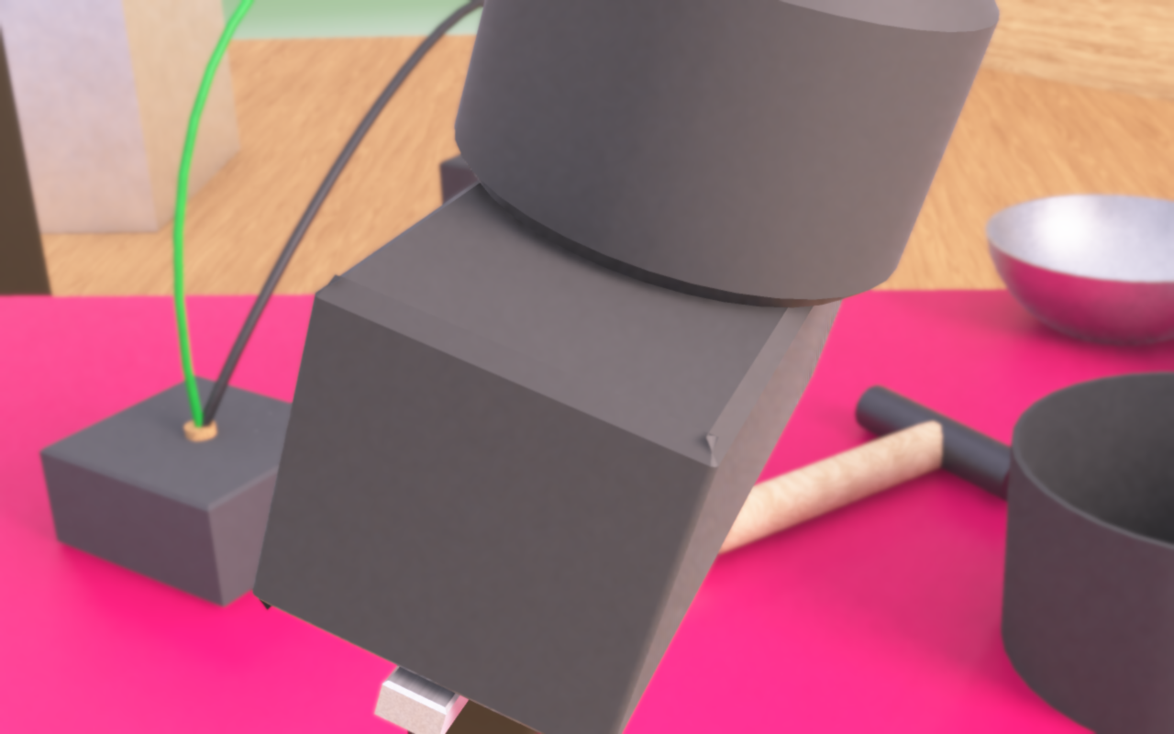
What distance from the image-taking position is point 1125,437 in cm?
71.7

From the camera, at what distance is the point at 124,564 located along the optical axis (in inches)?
29.96

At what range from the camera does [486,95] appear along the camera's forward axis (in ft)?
0.656

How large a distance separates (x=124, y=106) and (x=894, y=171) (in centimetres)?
338.0

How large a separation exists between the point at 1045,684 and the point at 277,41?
16.589 feet

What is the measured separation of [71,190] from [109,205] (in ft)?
0.292

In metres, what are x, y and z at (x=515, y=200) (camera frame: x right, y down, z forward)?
(-0.009, -0.021, 0.197)

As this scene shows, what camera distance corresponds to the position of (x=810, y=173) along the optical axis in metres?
0.186

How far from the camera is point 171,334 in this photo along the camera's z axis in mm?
1046

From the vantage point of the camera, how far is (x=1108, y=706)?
610mm

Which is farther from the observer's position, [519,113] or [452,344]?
[519,113]

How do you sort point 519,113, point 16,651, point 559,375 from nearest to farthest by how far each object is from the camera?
point 559,375 → point 519,113 → point 16,651

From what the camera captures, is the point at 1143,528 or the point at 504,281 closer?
the point at 504,281

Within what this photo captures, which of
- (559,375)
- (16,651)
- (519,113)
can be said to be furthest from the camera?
(16,651)

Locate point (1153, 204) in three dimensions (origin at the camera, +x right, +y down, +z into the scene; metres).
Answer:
(0.386, -0.111, 1.044)

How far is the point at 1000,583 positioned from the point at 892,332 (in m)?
0.307

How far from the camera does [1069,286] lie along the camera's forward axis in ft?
3.035

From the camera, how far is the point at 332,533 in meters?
0.186

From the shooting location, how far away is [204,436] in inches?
30.23

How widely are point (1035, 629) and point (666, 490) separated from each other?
0.509 meters

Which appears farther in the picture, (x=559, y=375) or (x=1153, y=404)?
(x=1153, y=404)

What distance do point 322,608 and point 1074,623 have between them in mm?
483

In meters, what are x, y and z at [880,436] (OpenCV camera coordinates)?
(0.165, 0.039, 0.858)
